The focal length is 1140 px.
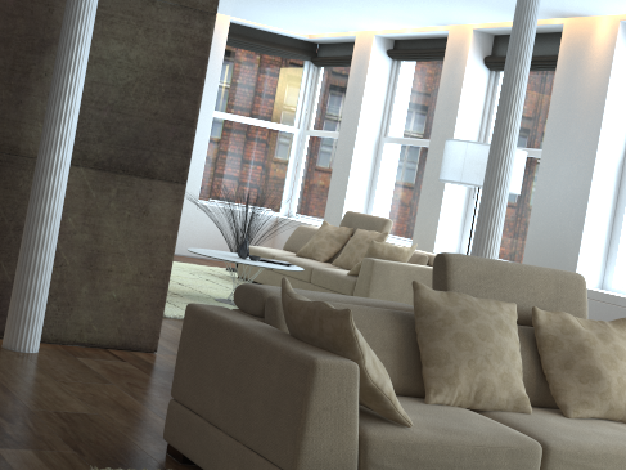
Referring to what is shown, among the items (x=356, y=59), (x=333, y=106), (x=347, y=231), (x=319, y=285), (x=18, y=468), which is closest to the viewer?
(x=18, y=468)

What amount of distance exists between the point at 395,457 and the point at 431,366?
67 centimetres

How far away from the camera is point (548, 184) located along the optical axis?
1046 centimetres

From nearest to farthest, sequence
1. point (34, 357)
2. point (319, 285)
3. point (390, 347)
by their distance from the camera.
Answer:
point (390, 347) → point (34, 357) → point (319, 285)

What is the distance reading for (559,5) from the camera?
9714 millimetres

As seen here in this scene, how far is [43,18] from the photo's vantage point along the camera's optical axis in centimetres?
607

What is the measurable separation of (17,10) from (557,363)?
334cm

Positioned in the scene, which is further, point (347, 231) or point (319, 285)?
point (347, 231)

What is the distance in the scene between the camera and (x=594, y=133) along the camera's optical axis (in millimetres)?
10043

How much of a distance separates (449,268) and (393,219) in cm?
835

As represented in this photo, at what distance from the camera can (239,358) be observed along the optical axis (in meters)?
3.98

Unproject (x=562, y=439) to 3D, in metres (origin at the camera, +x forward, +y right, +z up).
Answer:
(4.19, 0.89, -0.73)

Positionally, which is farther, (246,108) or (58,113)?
(246,108)

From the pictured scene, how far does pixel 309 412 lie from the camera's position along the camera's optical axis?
3.59 metres

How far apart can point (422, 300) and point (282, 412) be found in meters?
1.01

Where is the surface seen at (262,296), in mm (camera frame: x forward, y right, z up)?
(4322, -190, -232)

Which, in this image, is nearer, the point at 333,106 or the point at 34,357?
the point at 34,357

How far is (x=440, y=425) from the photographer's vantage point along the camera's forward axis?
3.97 m

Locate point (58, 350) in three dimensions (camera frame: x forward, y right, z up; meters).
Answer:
(6.16, -1.38, -0.63)

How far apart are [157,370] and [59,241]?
0.90 meters

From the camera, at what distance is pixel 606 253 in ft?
33.4

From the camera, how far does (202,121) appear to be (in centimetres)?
1400

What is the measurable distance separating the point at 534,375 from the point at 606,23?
6.09 m
